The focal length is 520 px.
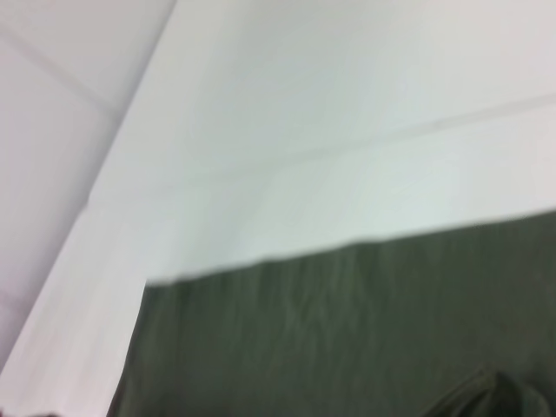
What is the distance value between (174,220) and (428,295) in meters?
0.426

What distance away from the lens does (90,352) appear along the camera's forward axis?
2.328 feet

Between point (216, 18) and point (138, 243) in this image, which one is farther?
point (216, 18)

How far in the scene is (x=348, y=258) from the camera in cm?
47.2

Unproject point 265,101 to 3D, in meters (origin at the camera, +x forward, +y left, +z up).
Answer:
(0.715, 0.024, 0.149)

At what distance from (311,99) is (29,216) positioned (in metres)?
0.616

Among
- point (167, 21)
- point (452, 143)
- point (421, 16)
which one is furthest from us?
point (167, 21)

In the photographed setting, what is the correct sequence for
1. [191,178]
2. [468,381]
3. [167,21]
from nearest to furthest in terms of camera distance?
[468,381] < [191,178] < [167,21]

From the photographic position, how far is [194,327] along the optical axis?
56.5 centimetres

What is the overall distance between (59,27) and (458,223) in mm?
895

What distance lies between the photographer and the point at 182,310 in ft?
1.947

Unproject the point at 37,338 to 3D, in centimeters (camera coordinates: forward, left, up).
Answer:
(84.5, 39.0, -20.3)

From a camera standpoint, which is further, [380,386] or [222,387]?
[222,387]

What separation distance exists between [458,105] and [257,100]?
323 millimetres

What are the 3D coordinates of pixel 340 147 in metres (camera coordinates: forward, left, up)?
(0.563, -0.061, 0.068)

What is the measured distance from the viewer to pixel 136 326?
2.164 ft

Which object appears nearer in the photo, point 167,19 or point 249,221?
point 249,221

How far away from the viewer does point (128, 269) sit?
75.1 centimetres

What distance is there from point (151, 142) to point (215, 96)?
158 millimetres

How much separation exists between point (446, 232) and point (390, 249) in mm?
51

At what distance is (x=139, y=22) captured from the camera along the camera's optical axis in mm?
1130

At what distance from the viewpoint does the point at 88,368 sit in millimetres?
693

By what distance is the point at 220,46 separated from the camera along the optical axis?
90.2cm
